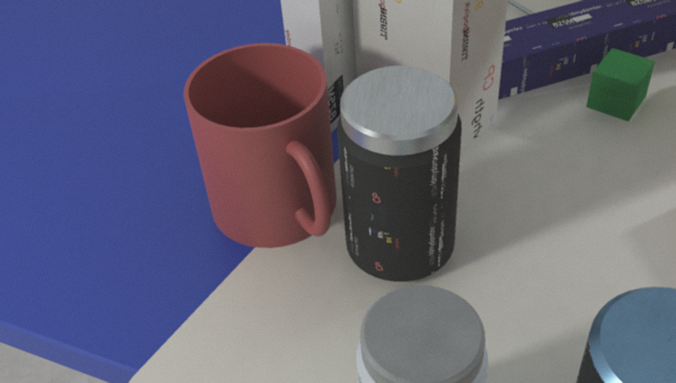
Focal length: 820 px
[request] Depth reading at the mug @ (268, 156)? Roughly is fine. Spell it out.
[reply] Five hundred five millimetres.
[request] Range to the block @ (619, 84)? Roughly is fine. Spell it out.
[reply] Six hundred seventeen millimetres.
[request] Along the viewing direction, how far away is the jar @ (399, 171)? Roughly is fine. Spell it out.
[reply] Four hundred fifty-nine millimetres.
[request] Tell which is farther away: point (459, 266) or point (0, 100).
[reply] Point (0, 100).
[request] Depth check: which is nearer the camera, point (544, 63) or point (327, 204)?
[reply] Point (327, 204).
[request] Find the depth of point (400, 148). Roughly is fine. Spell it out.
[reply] Four hundred fifty millimetres.
